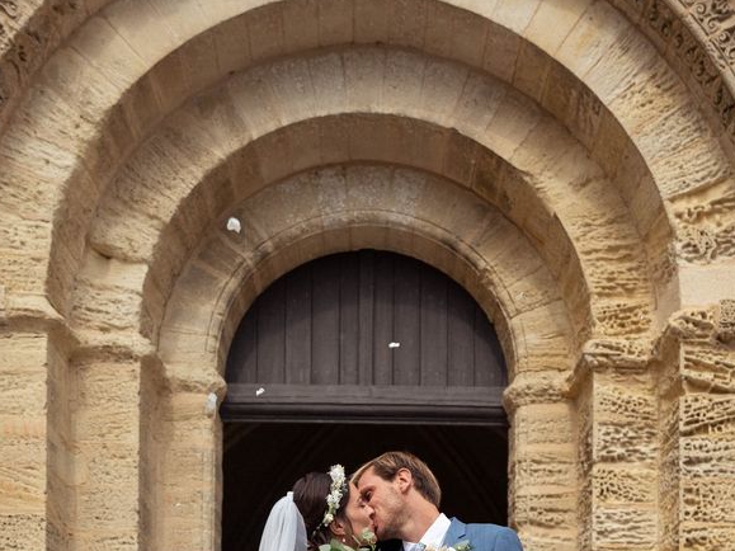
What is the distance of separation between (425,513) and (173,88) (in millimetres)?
3400

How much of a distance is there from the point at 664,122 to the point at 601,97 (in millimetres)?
325

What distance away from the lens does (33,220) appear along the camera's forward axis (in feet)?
27.8

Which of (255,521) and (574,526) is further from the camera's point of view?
(255,521)

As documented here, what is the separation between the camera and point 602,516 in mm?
8689

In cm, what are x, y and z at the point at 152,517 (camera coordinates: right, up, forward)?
(-106, -120, 906)

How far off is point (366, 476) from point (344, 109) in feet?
10.7

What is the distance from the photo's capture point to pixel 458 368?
9.72 m

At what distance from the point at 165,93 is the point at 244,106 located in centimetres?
46

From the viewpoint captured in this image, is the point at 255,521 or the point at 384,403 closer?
the point at 384,403

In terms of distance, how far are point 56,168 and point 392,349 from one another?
2168 millimetres

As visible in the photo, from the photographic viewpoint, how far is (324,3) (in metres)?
8.84

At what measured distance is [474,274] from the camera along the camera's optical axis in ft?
31.4

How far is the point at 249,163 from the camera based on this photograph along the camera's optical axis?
30.5ft

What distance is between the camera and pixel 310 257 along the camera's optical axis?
975 cm

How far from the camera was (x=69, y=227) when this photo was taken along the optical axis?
8686mm

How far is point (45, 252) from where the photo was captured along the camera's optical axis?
8.43m

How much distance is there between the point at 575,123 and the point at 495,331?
4.31ft

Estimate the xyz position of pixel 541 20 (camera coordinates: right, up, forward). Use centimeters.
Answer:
(83, 122, 877)

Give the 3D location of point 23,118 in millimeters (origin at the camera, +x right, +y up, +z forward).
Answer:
(-1612, 735, 8586)

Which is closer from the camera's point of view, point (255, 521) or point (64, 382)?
point (64, 382)
